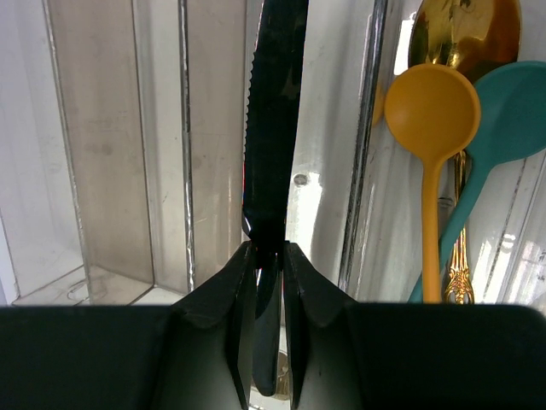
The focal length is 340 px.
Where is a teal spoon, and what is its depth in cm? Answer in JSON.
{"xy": [510, 134], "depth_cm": 14.5}
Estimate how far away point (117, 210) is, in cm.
26.7
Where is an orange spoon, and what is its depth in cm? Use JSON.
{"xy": [432, 111], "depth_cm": 14.9}
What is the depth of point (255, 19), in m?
0.183
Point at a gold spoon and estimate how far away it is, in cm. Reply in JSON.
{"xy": [469, 36], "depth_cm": 12.7}
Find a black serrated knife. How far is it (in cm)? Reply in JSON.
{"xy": [277, 66], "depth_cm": 11.6}
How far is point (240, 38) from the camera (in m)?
0.190
